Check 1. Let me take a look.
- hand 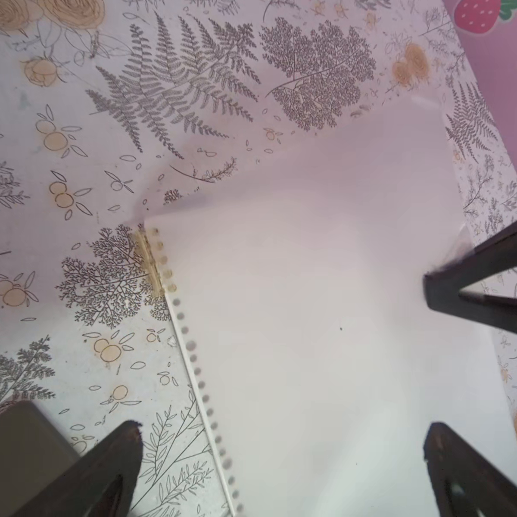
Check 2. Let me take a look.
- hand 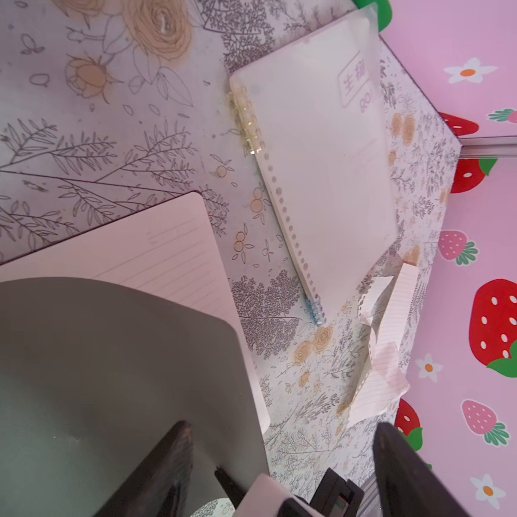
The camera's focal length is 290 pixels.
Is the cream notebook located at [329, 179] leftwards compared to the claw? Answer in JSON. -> {"estimate": false}
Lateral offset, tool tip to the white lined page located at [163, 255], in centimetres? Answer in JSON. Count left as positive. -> {"left_cm": 8.5}
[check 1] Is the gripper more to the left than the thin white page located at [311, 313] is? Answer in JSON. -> {"estimate": true}
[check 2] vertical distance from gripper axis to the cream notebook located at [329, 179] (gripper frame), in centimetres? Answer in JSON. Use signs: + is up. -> {"up_cm": 3.1}
